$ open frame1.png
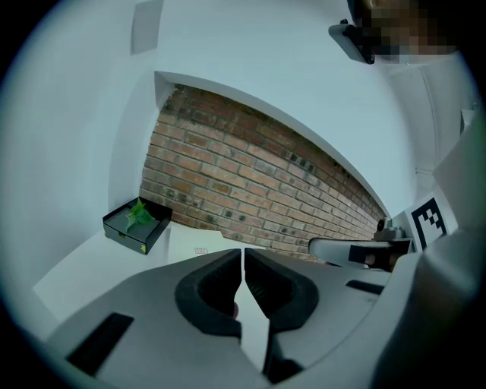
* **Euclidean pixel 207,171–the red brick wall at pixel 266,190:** 0.327m
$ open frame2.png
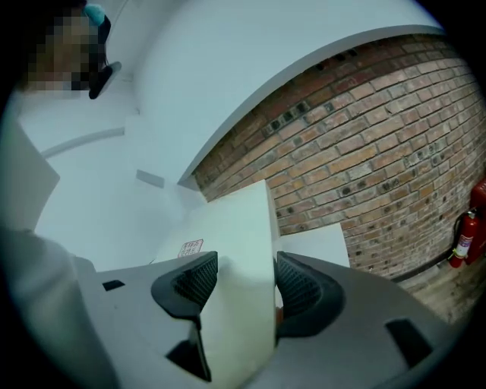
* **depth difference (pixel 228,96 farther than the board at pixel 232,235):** 0.277m
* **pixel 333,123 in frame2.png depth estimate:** 0.371m
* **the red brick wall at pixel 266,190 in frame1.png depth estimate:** 0.630m
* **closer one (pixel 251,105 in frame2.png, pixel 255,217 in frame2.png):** Pixel 255,217 in frame2.png
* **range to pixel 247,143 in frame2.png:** 0.603m
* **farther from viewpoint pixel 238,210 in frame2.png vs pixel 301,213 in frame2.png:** Pixel 301,213 in frame2.png
